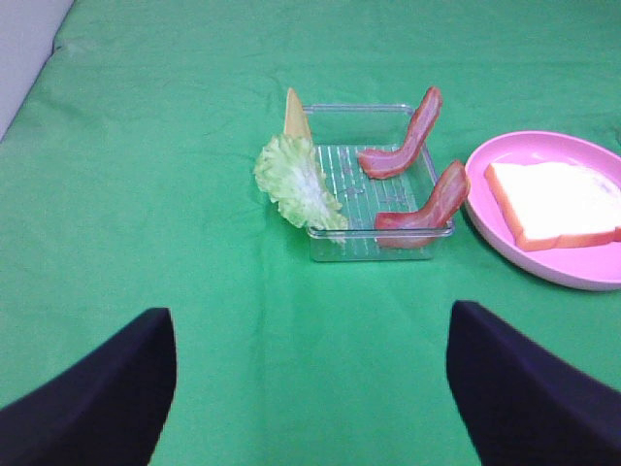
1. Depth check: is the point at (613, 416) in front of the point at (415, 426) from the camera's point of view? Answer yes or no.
yes
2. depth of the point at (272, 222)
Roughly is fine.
48 cm
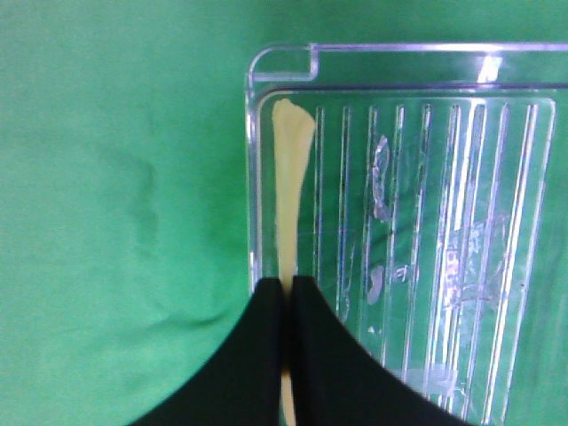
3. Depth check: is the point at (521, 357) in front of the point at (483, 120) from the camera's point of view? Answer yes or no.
no
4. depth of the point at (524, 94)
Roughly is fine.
18 cm
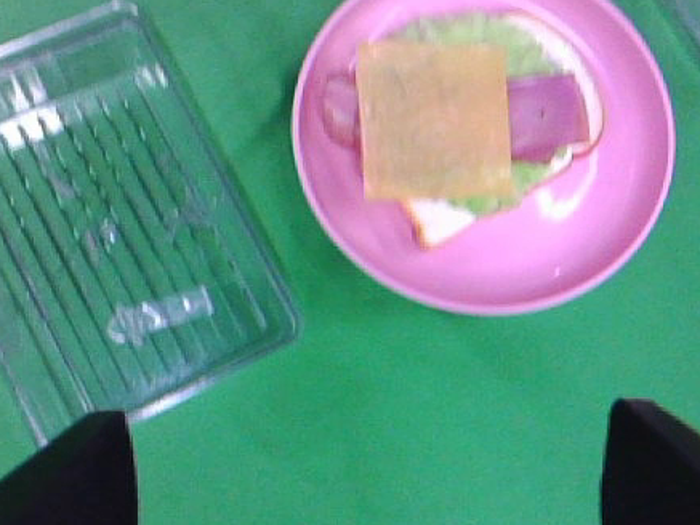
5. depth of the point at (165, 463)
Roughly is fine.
42 cm
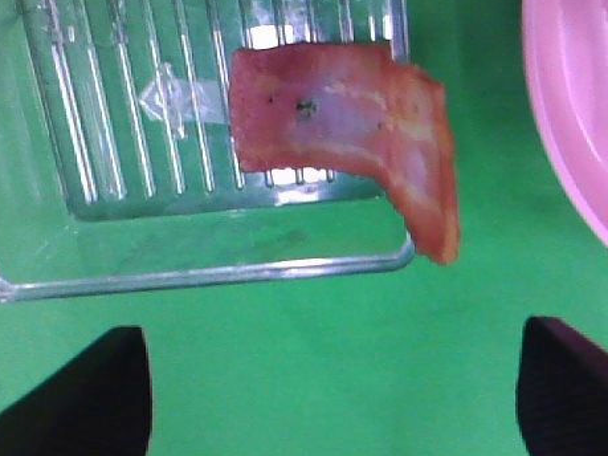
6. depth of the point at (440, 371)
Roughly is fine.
25 cm
